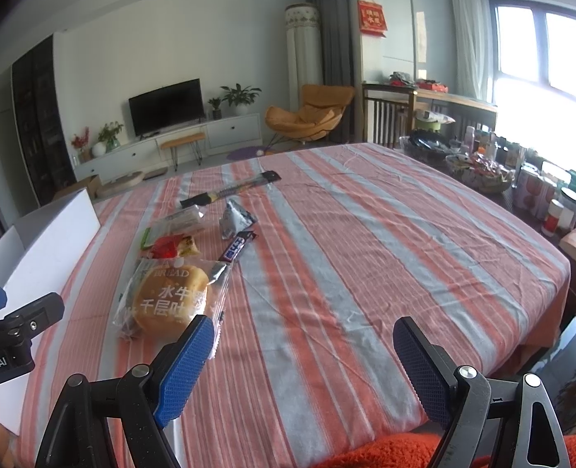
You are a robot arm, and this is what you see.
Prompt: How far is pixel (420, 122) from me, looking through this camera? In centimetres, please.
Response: ~165.1 centimetres

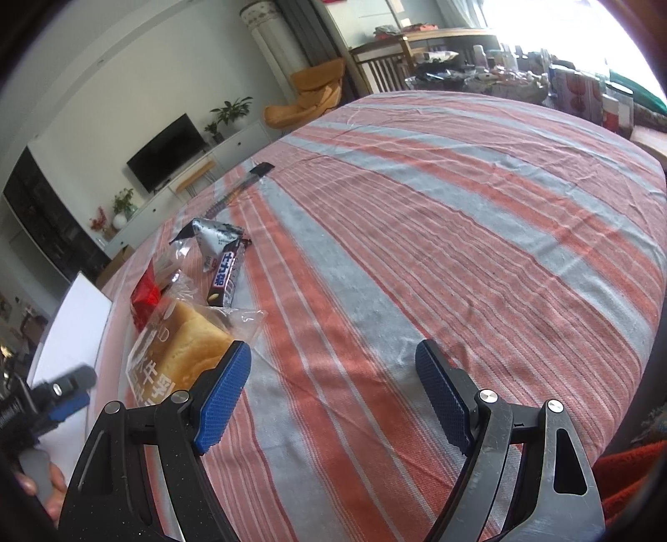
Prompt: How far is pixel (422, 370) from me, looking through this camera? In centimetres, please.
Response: ~10.3 centimetres

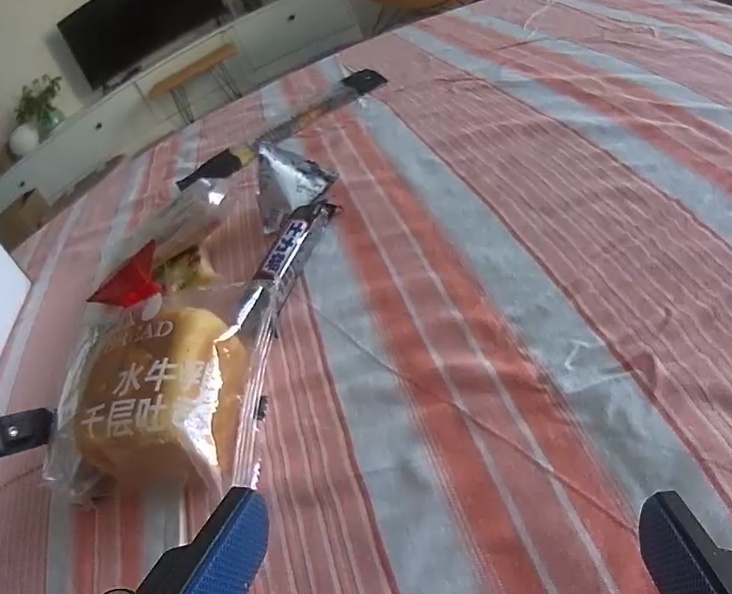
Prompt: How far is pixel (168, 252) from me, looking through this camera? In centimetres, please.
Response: ~32.9 centimetres

